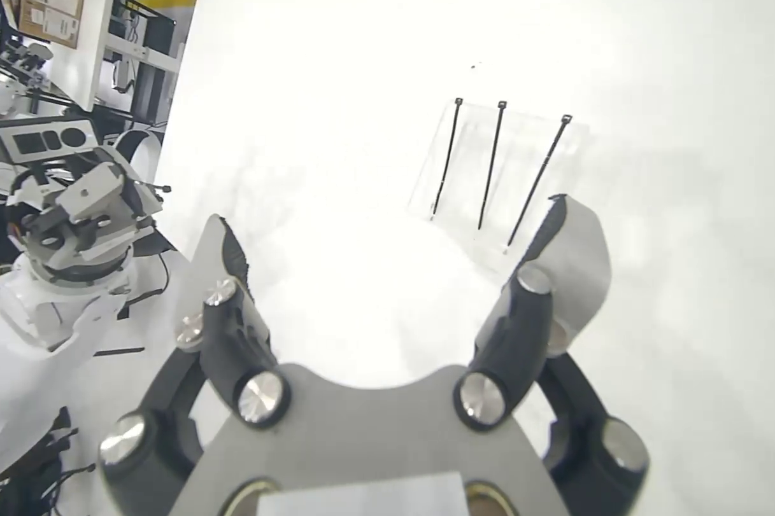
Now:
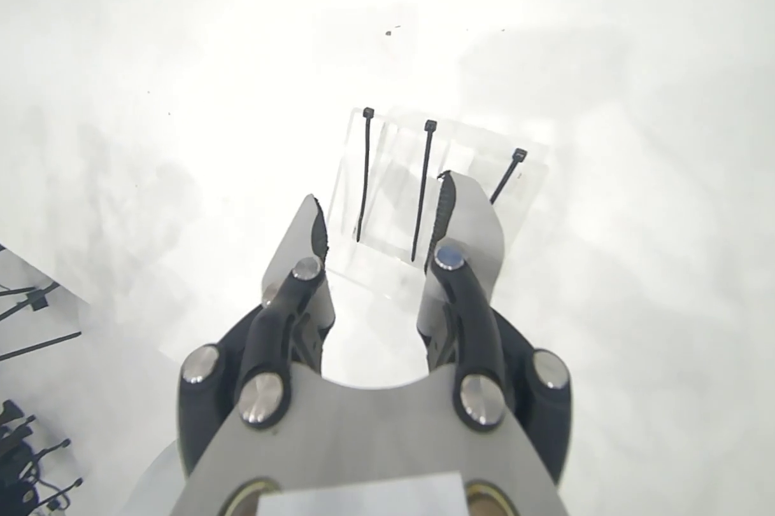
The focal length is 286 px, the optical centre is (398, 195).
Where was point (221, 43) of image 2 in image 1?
[357, 76]
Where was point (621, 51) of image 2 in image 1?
[645, 61]
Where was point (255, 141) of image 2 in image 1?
[365, 139]
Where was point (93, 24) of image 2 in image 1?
[276, 70]
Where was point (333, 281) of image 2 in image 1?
[407, 250]
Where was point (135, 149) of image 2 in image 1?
[278, 149]
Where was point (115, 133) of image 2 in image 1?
[268, 139]
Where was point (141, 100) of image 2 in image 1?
[293, 115]
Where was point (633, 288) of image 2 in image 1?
[682, 250]
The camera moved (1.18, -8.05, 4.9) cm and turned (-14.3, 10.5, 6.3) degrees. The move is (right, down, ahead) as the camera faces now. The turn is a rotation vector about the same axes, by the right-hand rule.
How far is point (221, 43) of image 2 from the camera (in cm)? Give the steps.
Same point in image 1: (357, 76)
Lens distortion: small
Corrected for the turn = (357, 76) rotated by (14.3, -10.5, -6.3) degrees = (270, -20)
Disparity in y = -20 - 43 = -63 px
Pixels from centre = -20 - 195 = -215 px
Depth = (focal length * move down - pixels from centre * move ahead) / disparity = (286 * (-8.05) - (-215) * 4.9) / (-63) = (-2302.3 - (-1053.5)) / (-63) = -1248.8 / (-63) = 19.8 cm
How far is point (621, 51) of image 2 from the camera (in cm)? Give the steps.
Same point in image 1: (645, 61)
Lens distortion: small
Corrected for the turn = (645, 61) rotated by (14.3, -10.5, -6.3) degrees = (577, -39)
Disparity in y = -39 - 51 = -90 px
Pixels from centre = -39 - 195 = -234 px
Depth = (focal length * move down - pixels from centre * move ahead) / disparity = (286 * (-8.05) - (-234) * 4.9) / (-90) = (-2302.3 - (-1146.6)) / (-90) = -1155.7 / (-90) = 12.8 cm
